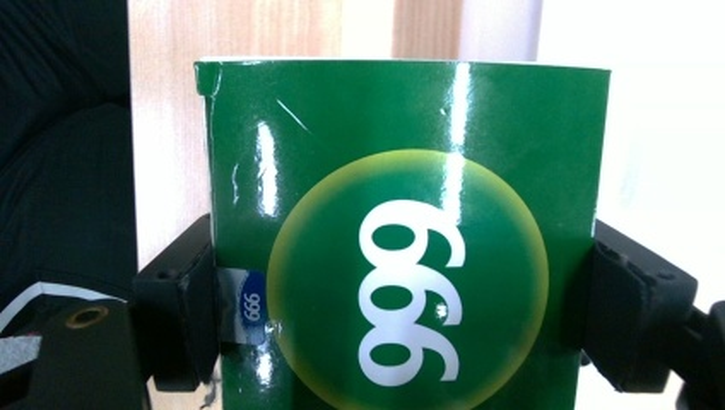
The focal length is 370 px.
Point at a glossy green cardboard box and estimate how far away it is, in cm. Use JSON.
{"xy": [406, 169], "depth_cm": 7.1}
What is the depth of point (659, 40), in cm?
27.3
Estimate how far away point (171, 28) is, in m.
0.239
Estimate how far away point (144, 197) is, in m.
0.254
